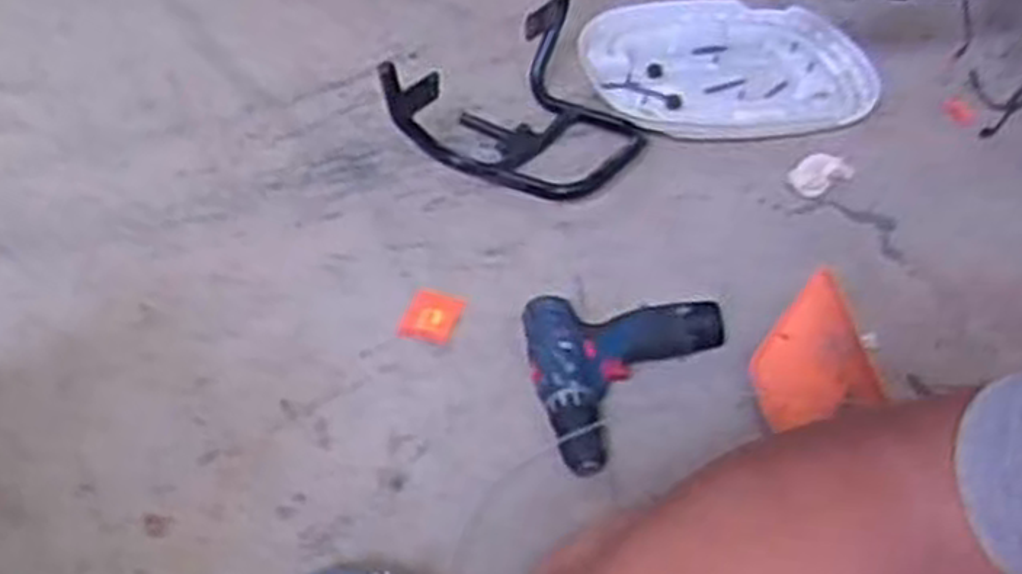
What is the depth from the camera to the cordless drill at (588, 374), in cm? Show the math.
Edge pixels: (524, 339), (725, 339)
Physical size across the view ≈ 18.5 cm
Size in the image = 725 − 524 = 201 px
Focal length ≈ 1150 px
Depth = focal length × physical size ÷ size in the image = 1150 × 18.5 ÷ 201 = 105.8 cm
